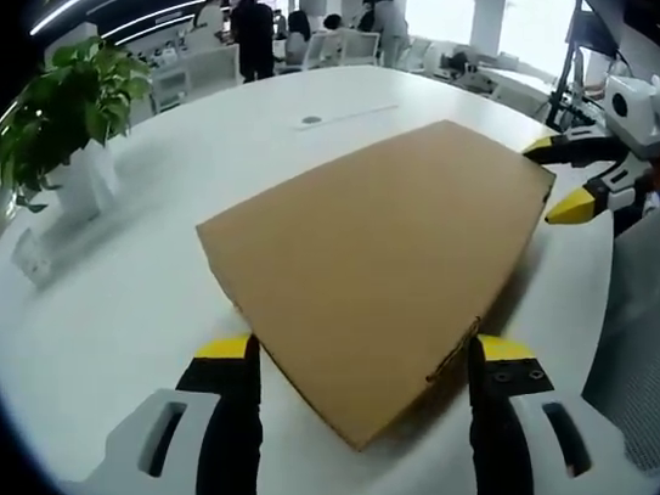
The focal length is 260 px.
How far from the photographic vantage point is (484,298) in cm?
11.6

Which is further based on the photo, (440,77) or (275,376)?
(440,77)

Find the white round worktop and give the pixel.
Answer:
(144, 299)

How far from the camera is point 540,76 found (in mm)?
2345

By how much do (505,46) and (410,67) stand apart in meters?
2.096

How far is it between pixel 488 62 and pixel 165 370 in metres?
5.065

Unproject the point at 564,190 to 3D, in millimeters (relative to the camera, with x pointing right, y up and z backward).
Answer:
(431, 98, -319)

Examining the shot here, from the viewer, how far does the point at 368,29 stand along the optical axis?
90.28 inches

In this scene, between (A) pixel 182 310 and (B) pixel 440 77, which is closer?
(A) pixel 182 310

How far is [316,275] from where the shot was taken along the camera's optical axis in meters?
0.129

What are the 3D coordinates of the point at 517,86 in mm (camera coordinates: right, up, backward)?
(1495, 1300, -1372)

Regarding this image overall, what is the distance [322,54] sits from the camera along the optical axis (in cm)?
228.8

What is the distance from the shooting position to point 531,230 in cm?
14.7

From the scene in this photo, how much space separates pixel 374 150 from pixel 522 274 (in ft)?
0.670

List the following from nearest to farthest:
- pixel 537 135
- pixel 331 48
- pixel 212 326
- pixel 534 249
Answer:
pixel 212 326
pixel 534 249
pixel 537 135
pixel 331 48

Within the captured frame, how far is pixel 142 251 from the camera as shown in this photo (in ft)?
0.877

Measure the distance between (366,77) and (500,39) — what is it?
171.67 inches

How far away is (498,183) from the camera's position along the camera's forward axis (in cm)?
18.2
